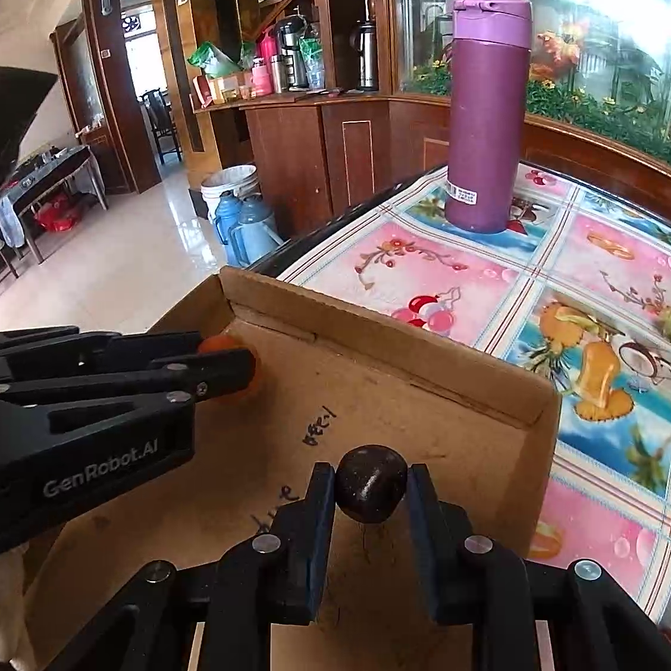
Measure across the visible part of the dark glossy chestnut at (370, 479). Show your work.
Real size ≈ 2.7 cm
Endpoints: (366, 523), (374, 444)
Size in the image = √((374 − 366)² + (523 − 444)²) = 79 px
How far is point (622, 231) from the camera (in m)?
0.293
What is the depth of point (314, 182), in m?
1.265
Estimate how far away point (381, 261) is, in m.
0.273
